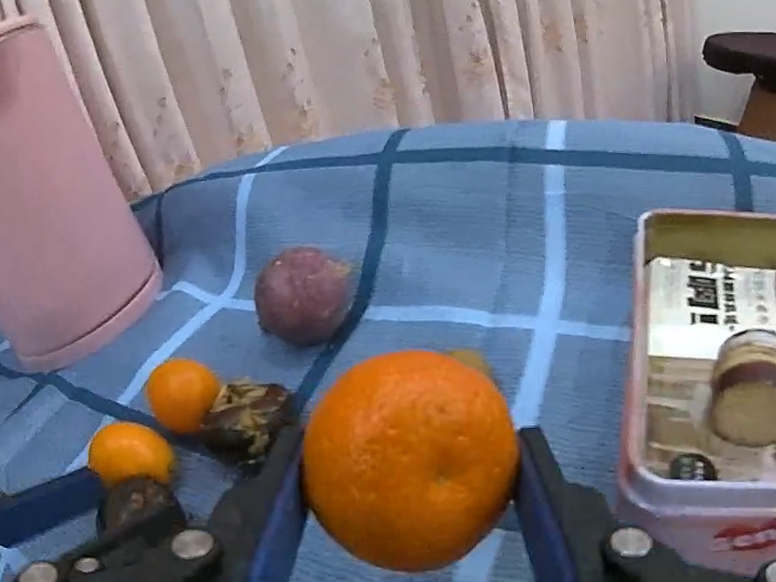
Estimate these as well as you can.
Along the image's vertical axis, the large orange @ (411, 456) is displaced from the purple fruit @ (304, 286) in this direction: down.
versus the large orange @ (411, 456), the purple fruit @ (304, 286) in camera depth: farther
